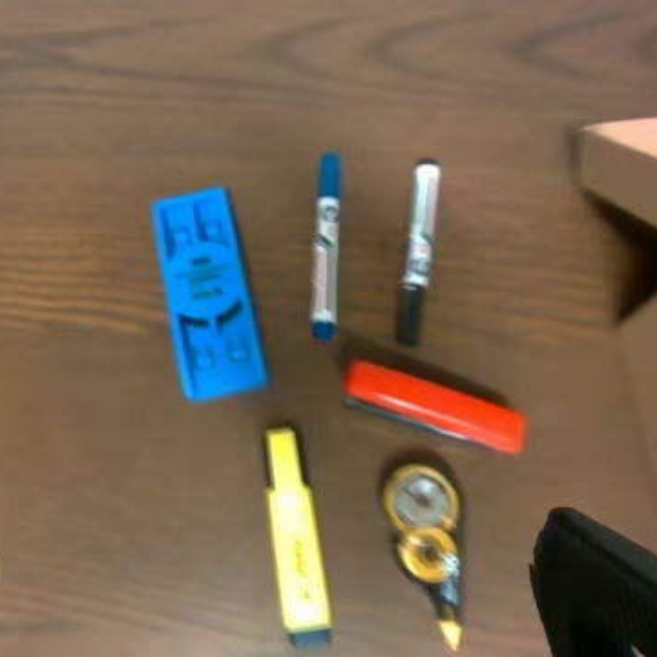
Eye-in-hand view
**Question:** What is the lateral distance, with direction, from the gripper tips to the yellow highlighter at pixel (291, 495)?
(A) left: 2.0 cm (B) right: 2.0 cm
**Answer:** B

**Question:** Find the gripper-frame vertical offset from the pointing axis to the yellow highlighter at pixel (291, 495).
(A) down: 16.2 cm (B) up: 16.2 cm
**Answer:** A

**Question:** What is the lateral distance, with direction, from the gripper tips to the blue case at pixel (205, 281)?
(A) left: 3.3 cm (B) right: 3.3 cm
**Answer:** A

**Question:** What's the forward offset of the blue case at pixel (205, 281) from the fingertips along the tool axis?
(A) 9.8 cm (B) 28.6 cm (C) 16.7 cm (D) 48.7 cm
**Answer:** B

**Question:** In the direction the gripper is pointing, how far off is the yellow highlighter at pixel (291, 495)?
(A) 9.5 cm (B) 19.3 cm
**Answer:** B

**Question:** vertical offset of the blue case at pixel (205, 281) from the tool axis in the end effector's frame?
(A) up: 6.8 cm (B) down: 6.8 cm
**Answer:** B

